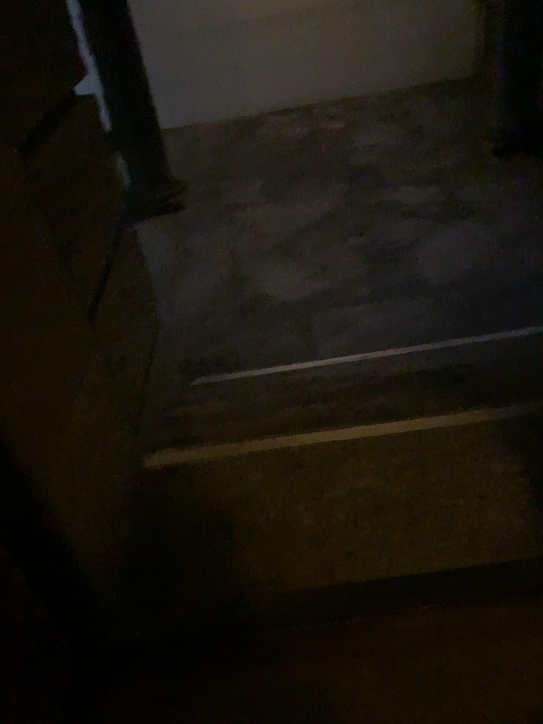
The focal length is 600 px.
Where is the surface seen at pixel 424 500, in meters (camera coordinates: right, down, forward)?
(0.44, 0.41, 1.70)

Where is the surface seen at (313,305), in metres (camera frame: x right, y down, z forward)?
(0.30, -0.33, 4.12)

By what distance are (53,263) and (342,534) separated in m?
1.06

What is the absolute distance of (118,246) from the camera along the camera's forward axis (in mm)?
2375

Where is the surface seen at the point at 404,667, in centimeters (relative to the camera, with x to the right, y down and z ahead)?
(30, 71, 137)

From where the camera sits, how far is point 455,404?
216 centimetres

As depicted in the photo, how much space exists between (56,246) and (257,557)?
0.99 meters

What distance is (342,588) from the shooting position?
1496mm

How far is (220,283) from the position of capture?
4.60m

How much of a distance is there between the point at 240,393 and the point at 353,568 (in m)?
1.41

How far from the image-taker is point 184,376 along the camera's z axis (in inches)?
134

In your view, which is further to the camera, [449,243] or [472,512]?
[449,243]

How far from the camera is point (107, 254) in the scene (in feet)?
7.08

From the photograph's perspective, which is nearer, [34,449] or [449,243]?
[34,449]

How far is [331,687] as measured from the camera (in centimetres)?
135

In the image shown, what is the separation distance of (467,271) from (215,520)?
3.04m

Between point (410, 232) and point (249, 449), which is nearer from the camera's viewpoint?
point (249, 449)

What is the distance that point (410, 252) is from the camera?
4.53 m

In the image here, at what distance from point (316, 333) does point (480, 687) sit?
266cm

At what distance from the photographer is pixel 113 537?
5.48 ft

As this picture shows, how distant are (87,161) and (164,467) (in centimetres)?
108

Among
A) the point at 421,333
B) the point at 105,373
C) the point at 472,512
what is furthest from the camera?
the point at 421,333

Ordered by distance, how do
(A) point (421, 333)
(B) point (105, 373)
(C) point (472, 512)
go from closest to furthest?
(C) point (472, 512) < (B) point (105, 373) < (A) point (421, 333)
